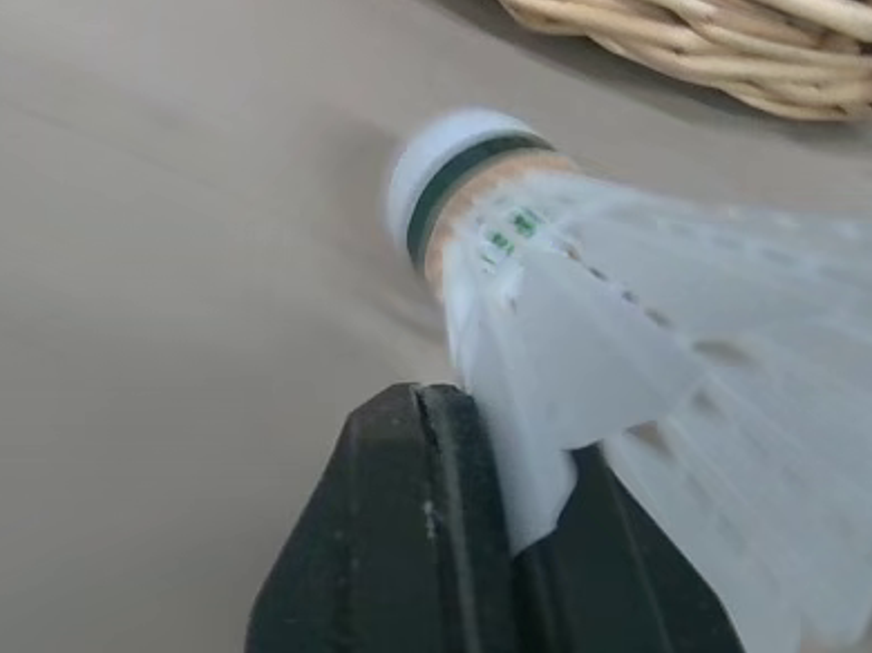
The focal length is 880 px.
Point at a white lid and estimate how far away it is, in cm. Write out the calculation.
Location: (443, 139)
Endpoints: (385, 212), (500, 112)
Span in pixels = sqrt((500 - 385)^2 + (212 - 112)^2) = 152 px
Physical span: about 2.3 cm
Distance from the camera = focal length * physical span / span in pixels = 880 * 2.3 / 152 = 13.3 cm
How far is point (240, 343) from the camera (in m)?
0.12
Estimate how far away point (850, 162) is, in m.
0.21
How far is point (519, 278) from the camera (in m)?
0.11
